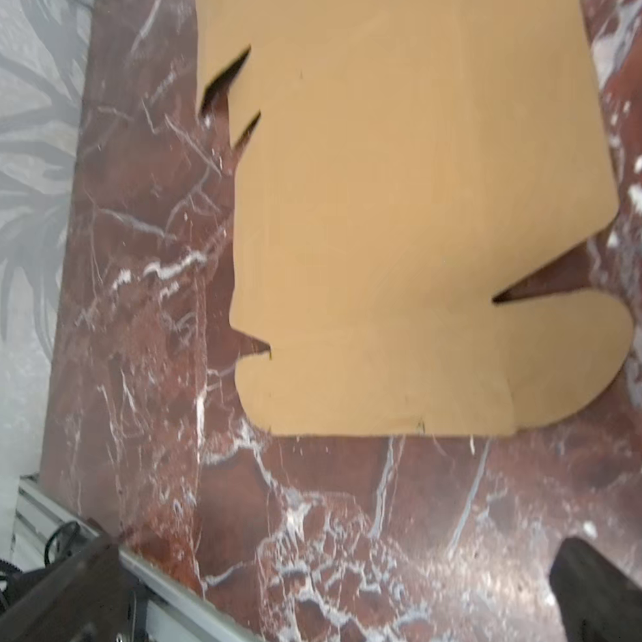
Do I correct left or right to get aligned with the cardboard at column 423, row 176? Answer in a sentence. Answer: In the photo, the cardboard at column 423, row 176 is found to the right of the gripper.
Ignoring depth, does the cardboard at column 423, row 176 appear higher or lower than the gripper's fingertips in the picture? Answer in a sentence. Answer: In the picture, the cardboard at column 423, row 176 appears higher than the gripper's fingertips.
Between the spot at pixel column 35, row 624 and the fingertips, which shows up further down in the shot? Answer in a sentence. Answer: The spot at pixel column 35, row 624 is further down in the shot.
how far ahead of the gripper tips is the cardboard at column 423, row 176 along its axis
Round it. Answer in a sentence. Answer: Depth-wise, along the approach, the cardboard at column 423, row 176 lies in front of the fingers by 16 centimetres.
